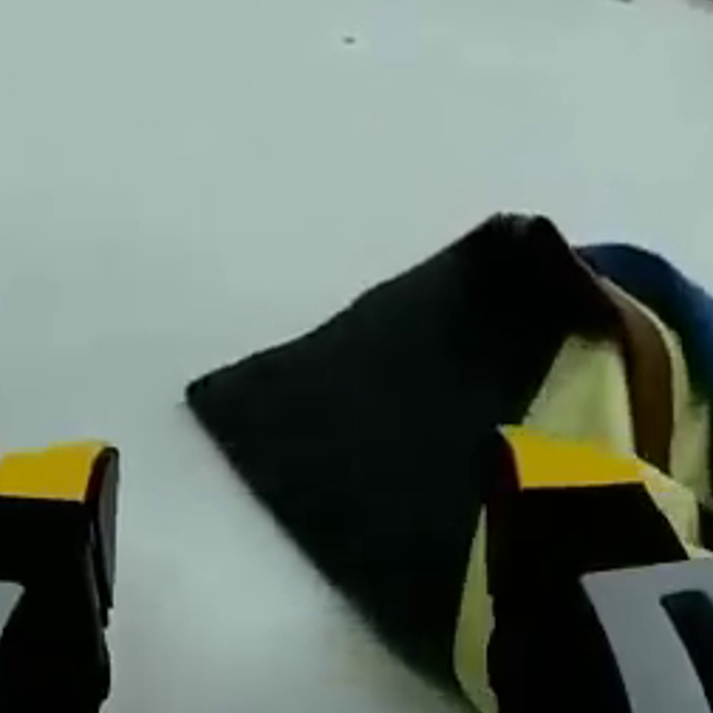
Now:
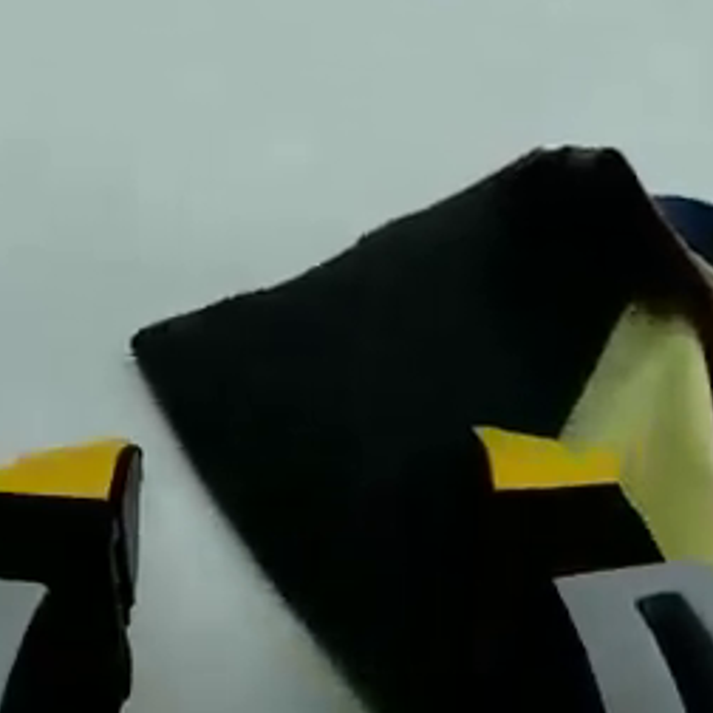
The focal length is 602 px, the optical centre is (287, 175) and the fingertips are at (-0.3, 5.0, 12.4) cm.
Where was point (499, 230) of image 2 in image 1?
[459, 290]
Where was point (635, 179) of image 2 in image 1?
[561, 240]
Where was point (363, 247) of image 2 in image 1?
[353, 310]
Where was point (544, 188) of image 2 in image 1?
[493, 251]
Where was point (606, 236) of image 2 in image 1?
[541, 287]
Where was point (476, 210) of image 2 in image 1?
[440, 275]
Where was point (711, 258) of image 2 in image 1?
[632, 290]
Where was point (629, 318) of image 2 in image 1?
[568, 344]
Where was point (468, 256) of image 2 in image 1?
[434, 313]
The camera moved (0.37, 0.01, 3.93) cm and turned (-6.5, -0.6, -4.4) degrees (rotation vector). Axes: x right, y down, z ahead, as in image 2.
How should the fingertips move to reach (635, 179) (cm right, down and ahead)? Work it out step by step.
Match in image 1: (561, 240)
Lens distortion: too large to triangulate
Depth ≈ 13.4 cm
Right of the camera ≈ 8.8 cm
Down from the camera ≈ 0.1 cm
Offset = (right, down, depth) - fingertips = (8.8, 0.1, 13.4) - (-0.3, 5.0, 12.4) = (9.1, -4.9, 1.0) cm
Is that point where the fingertips would close? no
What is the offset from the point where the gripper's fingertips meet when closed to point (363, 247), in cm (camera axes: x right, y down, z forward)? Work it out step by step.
Match in image 1: (353, 310)
Lens distortion: too large to triangulate
Depth ≈ 17.1 cm
Right of the camera = (x - centre x) × depth / focal length = (363 - 287) × 17.1 / 602 = 2.2 cm
Down from the camera = (y - centre y) × depth / focal length = (247 - 175) × 17.1 / 602 = 2.0 cm
Offset = (right, down, depth) - fingertips = (2.2, 2.0, 17.1) - (-0.3, 5.0, 12.4) = (2.5, -3.0, 4.7) cm
Is that point where the fingertips would close? no
